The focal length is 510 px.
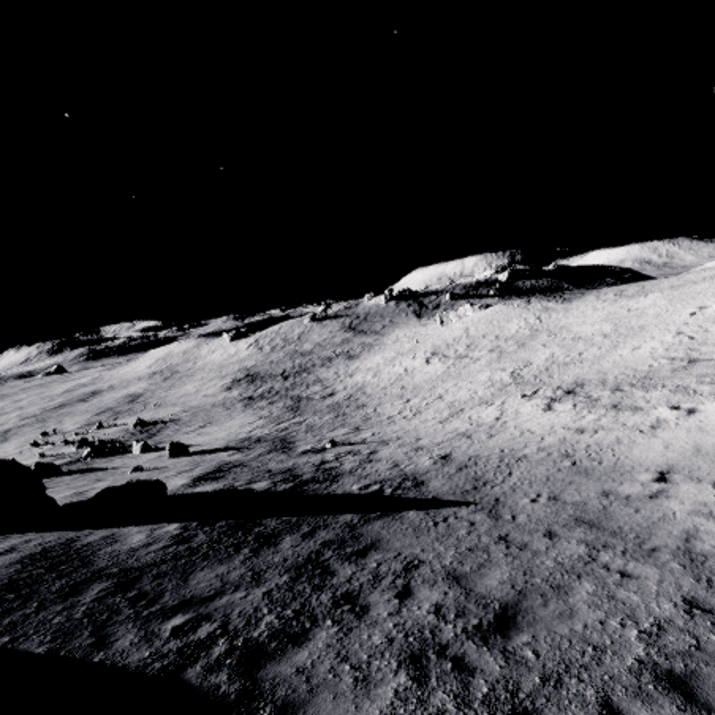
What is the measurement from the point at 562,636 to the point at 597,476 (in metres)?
8.66

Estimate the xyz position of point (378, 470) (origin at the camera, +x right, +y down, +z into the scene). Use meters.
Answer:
(0.85, 4.43, 19.16)

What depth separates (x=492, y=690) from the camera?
616 cm

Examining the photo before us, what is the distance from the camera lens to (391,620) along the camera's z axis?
8.08 meters

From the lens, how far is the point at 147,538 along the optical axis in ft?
43.8

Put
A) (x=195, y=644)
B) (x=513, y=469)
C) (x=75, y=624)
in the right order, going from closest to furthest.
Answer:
(x=195, y=644)
(x=75, y=624)
(x=513, y=469)

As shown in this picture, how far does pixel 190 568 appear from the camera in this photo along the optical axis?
11.0 metres

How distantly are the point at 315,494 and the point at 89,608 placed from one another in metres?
8.06

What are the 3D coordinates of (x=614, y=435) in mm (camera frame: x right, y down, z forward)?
(9979, 3091, 19006)

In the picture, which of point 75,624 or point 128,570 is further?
point 128,570

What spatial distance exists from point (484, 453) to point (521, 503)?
6271mm

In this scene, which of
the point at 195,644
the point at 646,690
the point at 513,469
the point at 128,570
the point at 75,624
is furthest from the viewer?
the point at 513,469

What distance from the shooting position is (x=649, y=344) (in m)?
36.6

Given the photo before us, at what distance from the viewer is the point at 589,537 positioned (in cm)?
1074

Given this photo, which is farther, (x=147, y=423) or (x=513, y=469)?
(x=147, y=423)

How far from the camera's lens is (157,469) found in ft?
93.5

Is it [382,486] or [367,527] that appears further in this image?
[382,486]

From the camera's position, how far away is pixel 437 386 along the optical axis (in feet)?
152

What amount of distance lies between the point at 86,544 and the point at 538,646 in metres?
11.6

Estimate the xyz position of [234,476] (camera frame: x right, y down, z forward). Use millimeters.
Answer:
(-5196, 5181, 21458)

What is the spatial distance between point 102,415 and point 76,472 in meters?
43.5

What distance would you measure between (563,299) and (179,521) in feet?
204

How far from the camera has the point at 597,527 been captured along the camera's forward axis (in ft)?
36.8
